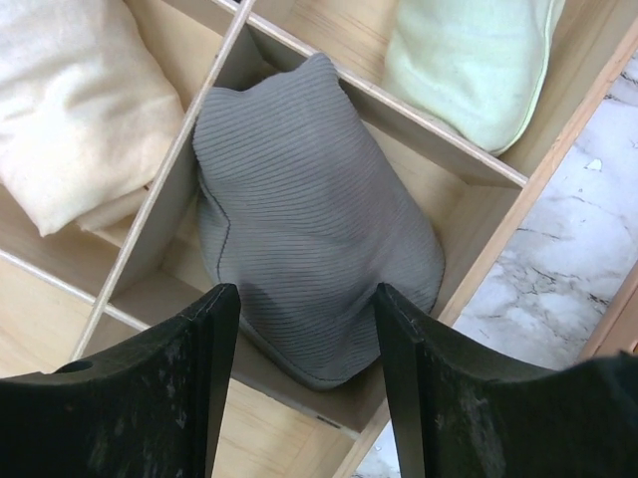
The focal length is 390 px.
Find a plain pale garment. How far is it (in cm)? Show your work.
Pixel: (466, 62)
Endpoints: (390, 40), (543, 80)
Size in the image = √((543 - 390)² + (80 - 40)²) = 158 px
True size ≈ 5.7 cm
Distance from the camera = focal length · true size / size in the image = 390 · 5.7 / 158 = 14.1 cm
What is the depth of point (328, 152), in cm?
11.9
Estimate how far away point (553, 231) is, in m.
0.184
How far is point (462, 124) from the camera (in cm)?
13.1
